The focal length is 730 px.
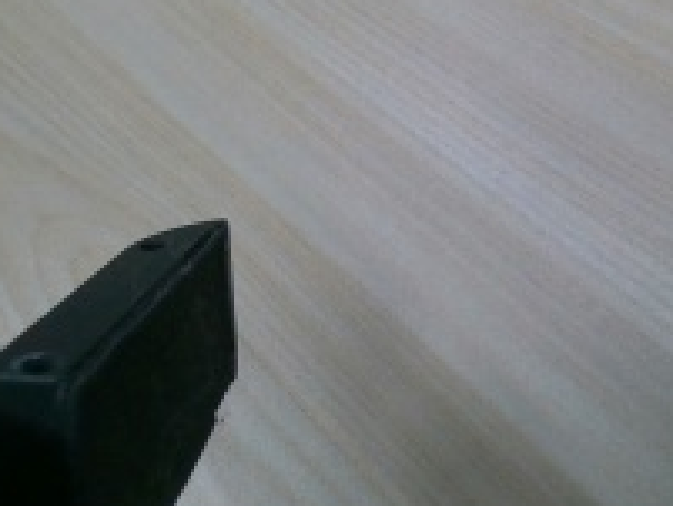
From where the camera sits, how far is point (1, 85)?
0.644ft

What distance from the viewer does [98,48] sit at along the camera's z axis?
7.60 inches

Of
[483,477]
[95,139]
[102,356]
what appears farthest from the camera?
[95,139]

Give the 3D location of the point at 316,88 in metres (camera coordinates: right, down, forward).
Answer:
(-0.004, -0.038, 0.169)

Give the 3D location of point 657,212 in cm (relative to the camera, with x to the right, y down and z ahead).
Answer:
(6.2, -0.8, 13.3)

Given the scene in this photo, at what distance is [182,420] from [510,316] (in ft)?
0.225

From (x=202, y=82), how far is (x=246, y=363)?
0.238ft

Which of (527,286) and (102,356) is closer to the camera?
(102,356)

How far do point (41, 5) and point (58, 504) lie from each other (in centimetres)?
17.5

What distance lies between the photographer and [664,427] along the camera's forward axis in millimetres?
116

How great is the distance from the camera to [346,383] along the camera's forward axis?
0.136m

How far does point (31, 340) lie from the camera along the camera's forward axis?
2.77 inches

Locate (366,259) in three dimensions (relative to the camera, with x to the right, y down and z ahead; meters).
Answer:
(0.007, 0.001, 0.146)

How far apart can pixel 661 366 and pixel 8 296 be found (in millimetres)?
132

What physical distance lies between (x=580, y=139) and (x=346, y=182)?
0.164 ft

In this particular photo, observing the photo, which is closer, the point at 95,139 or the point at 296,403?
the point at 296,403

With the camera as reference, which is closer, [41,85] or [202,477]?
[202,477]

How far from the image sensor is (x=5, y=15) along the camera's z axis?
0.686 ft

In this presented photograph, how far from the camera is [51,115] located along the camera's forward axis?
187mm

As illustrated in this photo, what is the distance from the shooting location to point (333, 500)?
0.420 ft

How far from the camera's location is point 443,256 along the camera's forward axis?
0.465 feet

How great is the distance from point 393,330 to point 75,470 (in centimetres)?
7.9

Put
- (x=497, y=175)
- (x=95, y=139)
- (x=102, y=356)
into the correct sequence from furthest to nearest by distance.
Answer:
(x=95, y=139) > (x=497, y=175) > (x=102, y=356)
